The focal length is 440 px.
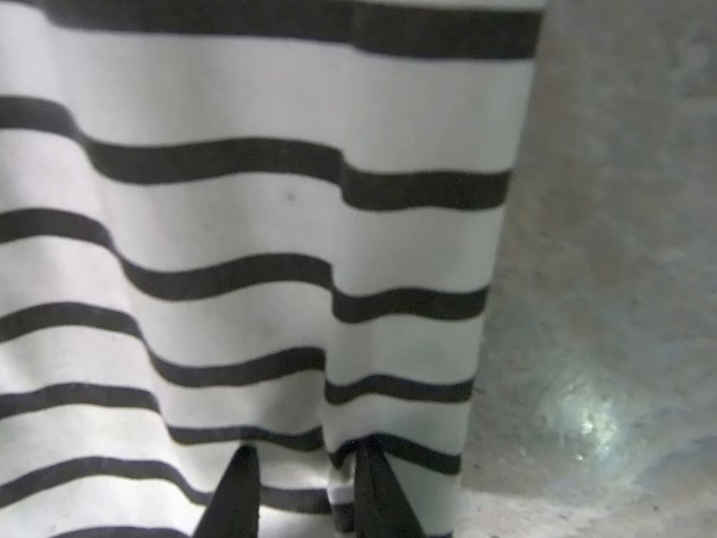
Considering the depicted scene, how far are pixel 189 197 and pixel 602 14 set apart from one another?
0.061 metres

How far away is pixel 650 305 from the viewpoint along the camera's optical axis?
7.9 cm

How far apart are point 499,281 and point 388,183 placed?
0.090ft

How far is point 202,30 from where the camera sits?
5.4 cm

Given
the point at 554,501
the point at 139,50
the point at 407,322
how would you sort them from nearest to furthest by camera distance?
the point at 139,50 → the point at 407,322 → the point at 554,501

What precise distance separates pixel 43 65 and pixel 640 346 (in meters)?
0.103

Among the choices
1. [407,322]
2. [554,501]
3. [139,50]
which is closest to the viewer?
[139,50]

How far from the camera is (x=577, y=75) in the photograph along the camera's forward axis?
0.203 feet

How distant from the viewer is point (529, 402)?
0.296ft

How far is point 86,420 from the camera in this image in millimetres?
94

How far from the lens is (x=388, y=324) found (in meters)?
0.075

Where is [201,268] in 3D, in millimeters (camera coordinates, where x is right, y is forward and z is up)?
(-26, 72, 0)

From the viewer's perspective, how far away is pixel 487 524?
0.108 meters

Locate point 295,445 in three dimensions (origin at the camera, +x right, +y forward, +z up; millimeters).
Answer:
(-13, 93, -32)

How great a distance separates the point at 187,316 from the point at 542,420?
6.8 cm

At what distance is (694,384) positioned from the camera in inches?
3.36

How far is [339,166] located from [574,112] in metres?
0.033

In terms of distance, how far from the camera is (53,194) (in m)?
0.068

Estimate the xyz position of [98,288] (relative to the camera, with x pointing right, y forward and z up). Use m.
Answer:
(-0.049, 0.078, -0.003)

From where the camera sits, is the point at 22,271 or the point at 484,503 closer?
the point at 22,271

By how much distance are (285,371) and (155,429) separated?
36 millimetres

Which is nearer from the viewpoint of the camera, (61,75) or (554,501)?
(61,75)

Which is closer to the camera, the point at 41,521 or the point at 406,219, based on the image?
the point at 406,219
